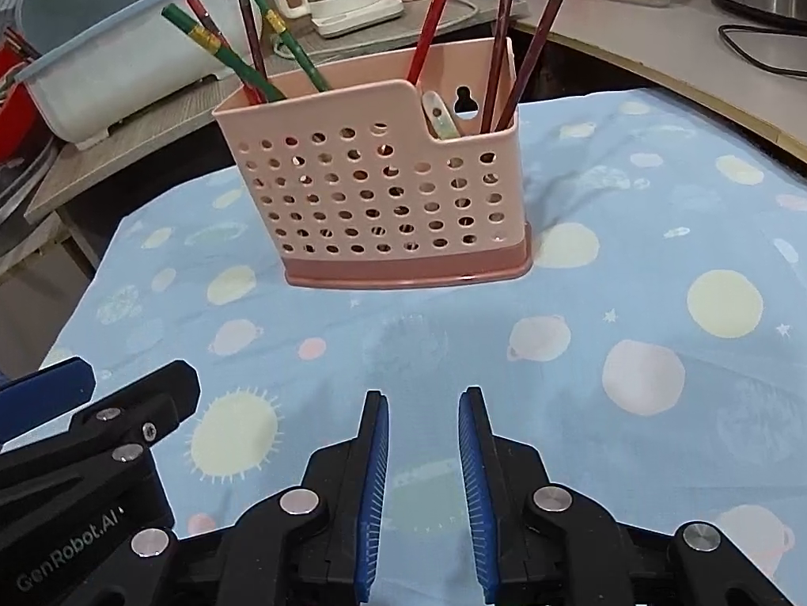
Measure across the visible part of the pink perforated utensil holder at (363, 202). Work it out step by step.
Physical size ≈ 15.9 cm
Edge pixels: (357, 58), (391, 287)
Size in pixels = √((391 − 357)² + (287 − 58)²) = 232 px
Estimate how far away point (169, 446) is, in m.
0.277
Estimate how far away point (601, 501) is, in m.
0.205
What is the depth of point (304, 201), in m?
0.310
